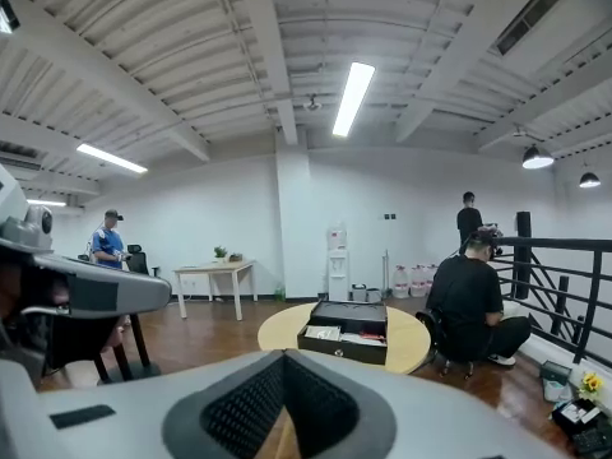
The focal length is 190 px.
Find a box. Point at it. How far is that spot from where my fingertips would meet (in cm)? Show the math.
Where the fingertips would meet: pixel (270, 349), depth ≈ 10.7 cm
Box: pixel (352, 316), depth ≈ 56.0 cm
Ahead = object depth − fingertip depth = 56.0 − 10.7 = 45.3 cm
Right of the fingertips ≈ 22.2 cm
Down from the fingertips ≈ 12.7 cm
Distance = √(ahead² + right² + down²) = √(45.3² + 22.2² + 12.7²) = 52.0 cm
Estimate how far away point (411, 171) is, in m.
2.808
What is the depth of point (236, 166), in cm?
325.1
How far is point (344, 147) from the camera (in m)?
2.929
